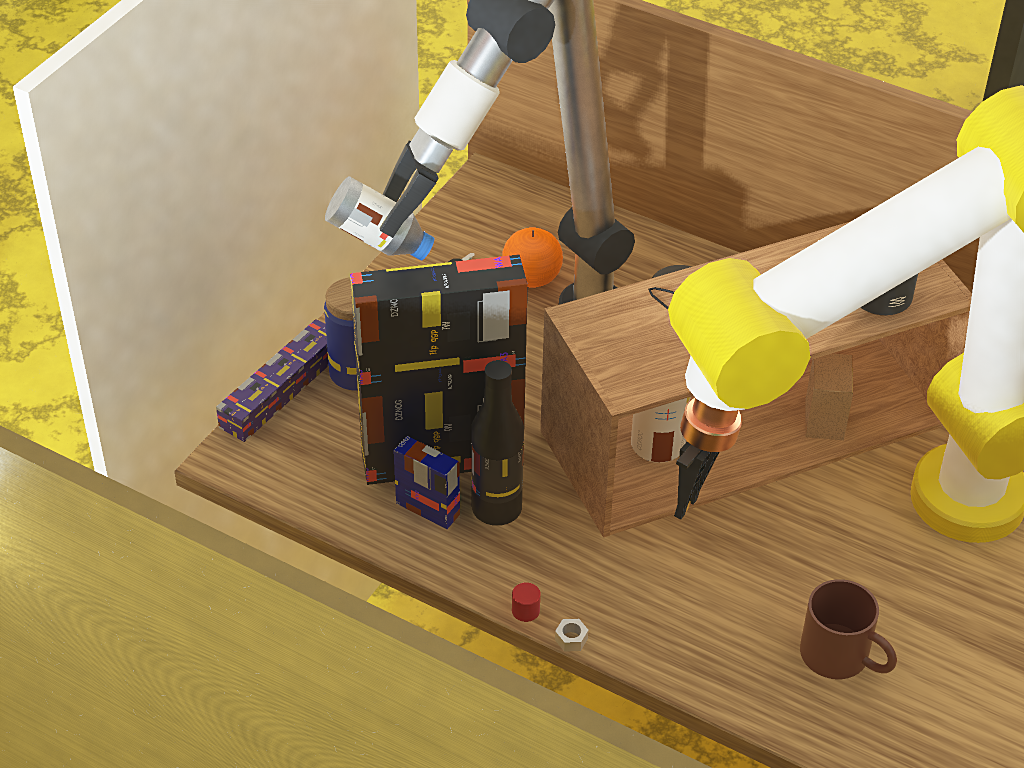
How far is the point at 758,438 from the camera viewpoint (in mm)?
2381

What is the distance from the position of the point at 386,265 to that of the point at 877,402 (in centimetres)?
67.5

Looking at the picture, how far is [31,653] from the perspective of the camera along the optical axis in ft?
6.41

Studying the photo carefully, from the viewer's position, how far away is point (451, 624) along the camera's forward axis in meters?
3.30

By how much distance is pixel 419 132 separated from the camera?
7.050ft

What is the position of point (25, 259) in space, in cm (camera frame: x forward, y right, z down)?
(393.4, -98.5, -25.2)

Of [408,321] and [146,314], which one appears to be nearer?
[408,321]

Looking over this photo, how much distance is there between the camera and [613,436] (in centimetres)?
215.6

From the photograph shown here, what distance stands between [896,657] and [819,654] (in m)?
0.08

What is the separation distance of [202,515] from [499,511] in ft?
1.91

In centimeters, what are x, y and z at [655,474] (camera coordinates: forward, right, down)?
(233.8, 17.3, 10.9)

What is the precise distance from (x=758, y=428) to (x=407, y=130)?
2.427 feet

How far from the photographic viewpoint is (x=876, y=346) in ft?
8.19

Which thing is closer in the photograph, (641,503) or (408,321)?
(408,321)

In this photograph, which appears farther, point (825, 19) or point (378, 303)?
point (825, 19)

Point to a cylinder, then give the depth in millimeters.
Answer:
(526, 602), 2170 millimeters

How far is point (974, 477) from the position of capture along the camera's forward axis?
2.24m

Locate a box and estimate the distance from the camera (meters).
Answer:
(434, 353), 2.193 meters

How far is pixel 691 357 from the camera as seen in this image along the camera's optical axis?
1972mm
